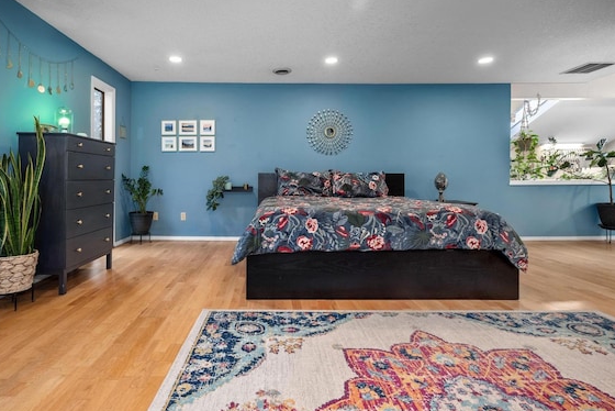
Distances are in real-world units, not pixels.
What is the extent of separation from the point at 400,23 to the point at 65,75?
10.7ft

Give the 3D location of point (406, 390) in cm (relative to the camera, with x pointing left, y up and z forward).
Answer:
(-40, -75, 145)

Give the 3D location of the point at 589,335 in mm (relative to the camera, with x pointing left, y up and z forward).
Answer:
(-1579, -728, 1963)

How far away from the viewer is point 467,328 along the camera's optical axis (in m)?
2.08

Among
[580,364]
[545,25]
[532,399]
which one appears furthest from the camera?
[545,25]

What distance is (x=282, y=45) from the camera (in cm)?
372

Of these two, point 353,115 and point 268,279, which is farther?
point 353,115

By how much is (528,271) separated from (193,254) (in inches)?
141

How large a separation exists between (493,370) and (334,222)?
132 centimetres

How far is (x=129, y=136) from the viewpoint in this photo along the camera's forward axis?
513cm

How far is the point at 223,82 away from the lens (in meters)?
5.17

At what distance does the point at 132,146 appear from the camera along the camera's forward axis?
5.19 meters

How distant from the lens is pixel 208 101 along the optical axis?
5198 mm

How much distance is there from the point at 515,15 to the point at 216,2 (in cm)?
249

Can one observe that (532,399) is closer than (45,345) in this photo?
Yes

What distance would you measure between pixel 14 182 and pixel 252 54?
8.29ft

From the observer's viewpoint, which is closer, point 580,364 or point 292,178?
point 580,364

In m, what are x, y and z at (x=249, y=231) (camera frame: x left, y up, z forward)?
(0.40, -0.18, 2.56)

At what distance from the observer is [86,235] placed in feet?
10.0

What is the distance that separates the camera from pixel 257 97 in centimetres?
520

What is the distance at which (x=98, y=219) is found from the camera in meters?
3.25

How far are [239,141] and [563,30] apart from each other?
397cm

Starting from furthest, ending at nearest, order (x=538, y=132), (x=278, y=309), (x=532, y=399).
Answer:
(x=538, y=132), (x=278, y=309), (x=532, y=399)
